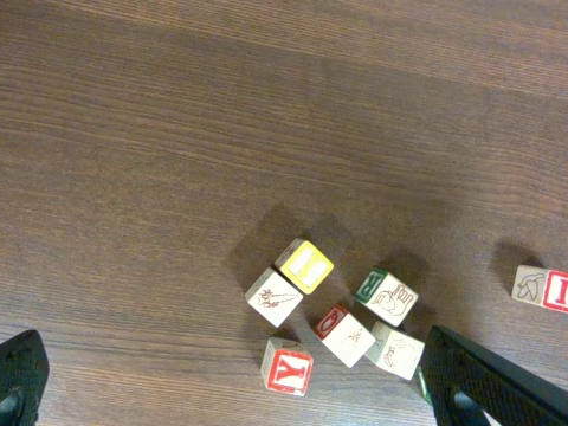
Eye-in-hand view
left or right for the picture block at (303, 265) right
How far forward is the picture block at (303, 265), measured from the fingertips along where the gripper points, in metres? roughly 0.169 m
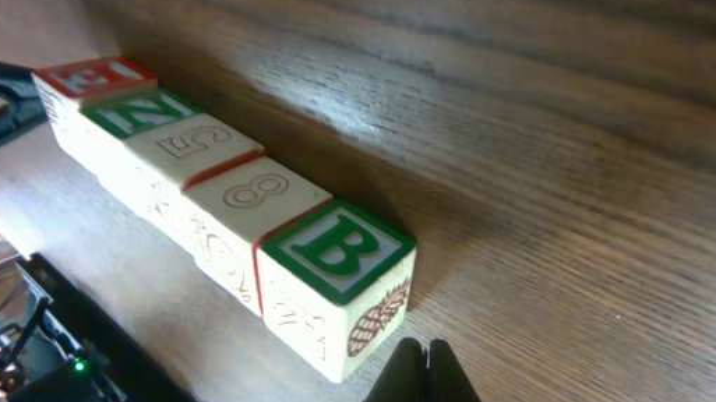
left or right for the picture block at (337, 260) left
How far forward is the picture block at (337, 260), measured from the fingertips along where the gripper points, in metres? roughly 0.022 m
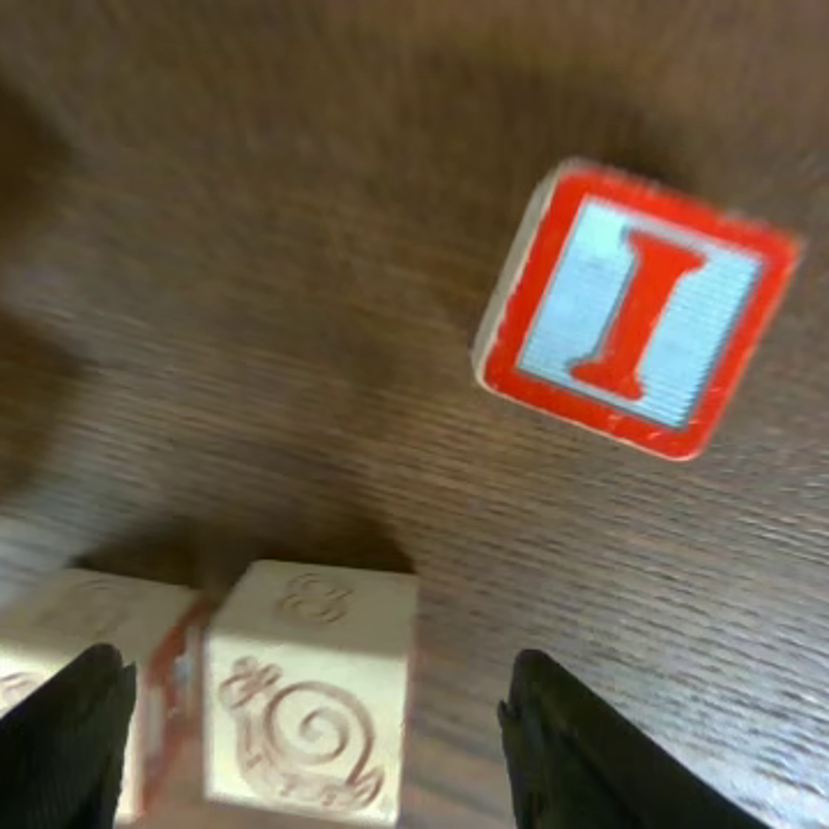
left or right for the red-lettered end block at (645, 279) right
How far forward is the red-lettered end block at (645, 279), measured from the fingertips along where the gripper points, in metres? roughly 0.017 m
